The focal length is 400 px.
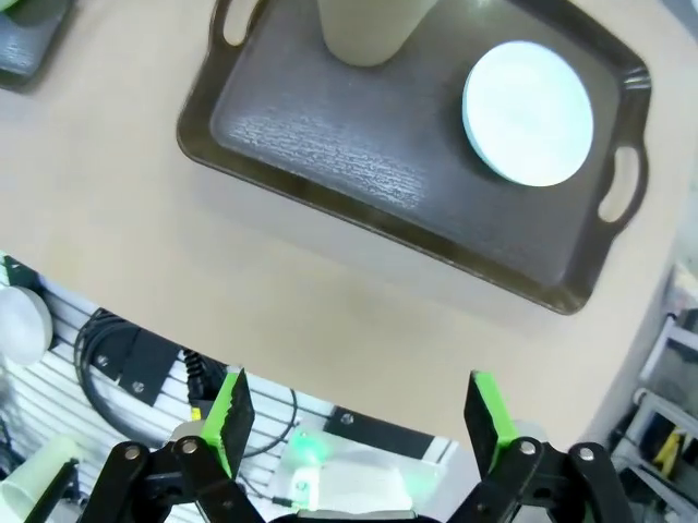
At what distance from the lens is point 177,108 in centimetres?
29.5

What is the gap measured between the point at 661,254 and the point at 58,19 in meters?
0.701

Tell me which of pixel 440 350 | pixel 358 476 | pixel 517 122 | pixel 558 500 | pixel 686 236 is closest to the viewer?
pixel 558 500

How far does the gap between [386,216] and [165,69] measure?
0.232m

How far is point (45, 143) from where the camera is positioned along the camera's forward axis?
28.6 cm

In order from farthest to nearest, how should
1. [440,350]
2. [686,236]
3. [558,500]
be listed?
[686,236] → [440,350] → [558,500]

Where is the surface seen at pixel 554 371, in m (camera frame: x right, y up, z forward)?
(0.215, -0.107, 0.370)

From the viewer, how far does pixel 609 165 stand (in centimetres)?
33.1

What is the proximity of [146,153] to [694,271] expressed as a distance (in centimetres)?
208.7

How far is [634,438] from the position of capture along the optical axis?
1421mm

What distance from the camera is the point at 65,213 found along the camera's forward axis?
301mm

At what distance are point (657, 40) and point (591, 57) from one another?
0.135 metres

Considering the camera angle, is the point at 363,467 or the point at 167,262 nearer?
the point at 167,262

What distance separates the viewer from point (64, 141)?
0.947 feet

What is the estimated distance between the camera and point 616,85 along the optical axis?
12.48 inches

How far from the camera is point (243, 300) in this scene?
1.080 feet

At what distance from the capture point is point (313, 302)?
33.4 centimetres

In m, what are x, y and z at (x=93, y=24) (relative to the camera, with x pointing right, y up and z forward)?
(-0.246, 0.235, 0.269)

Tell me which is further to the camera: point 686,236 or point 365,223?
point 686,236

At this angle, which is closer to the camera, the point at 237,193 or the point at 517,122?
the point at 517,122

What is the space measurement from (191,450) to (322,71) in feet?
0.964

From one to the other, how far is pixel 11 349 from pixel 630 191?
807 mm

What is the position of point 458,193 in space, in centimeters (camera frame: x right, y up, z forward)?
(9.2, 6.4, 32.4)
